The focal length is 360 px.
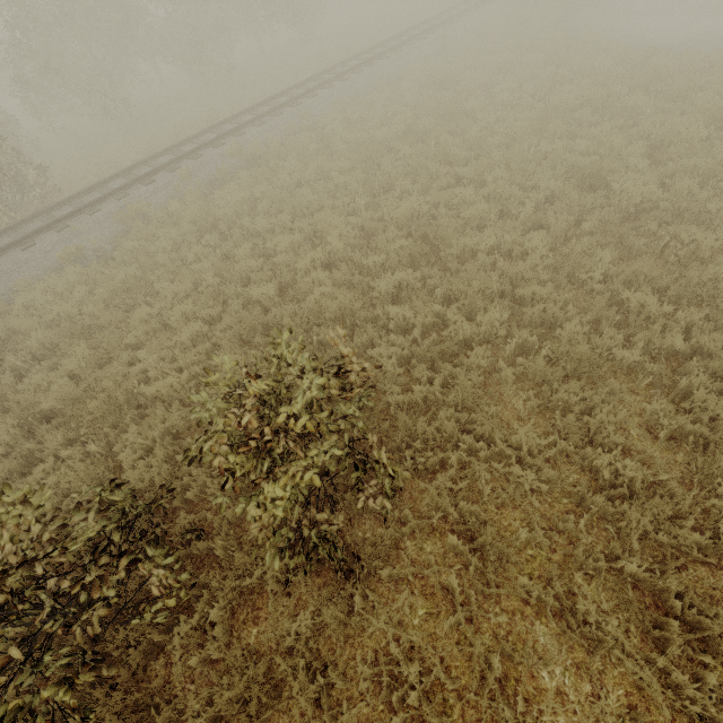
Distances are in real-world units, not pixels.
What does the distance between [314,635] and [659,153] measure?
36.6 feet

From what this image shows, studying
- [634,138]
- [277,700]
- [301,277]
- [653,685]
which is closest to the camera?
[653,685]

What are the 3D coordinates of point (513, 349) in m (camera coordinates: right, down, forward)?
(2.35, -0.18, 5.60)

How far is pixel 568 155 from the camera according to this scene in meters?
8.32

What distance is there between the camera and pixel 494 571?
357 cm

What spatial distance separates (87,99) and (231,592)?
2401cm

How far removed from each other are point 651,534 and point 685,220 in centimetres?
593

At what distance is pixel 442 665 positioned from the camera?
3.53 metres

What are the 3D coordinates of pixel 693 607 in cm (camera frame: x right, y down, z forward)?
(310, 230, 338)

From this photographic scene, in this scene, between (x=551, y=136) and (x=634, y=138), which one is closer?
(x=634, y=138)

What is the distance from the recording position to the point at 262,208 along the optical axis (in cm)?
1049

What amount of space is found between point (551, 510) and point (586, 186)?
7296 millimetres

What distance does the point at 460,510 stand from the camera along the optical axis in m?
4.20

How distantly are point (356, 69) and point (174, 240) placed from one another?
13.0m

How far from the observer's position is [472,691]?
3371mm

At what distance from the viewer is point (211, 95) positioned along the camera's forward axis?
20.0m

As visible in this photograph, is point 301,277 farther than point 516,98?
No

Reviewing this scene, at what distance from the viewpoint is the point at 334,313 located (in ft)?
21.3

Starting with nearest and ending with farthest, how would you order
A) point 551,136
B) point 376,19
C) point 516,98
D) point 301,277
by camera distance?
point 301,277, point 551,136, point 516,98, point 376,19

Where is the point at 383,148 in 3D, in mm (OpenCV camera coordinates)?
(661, -6392, 10852)

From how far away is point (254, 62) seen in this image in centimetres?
2348

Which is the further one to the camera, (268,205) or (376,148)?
(376,148)
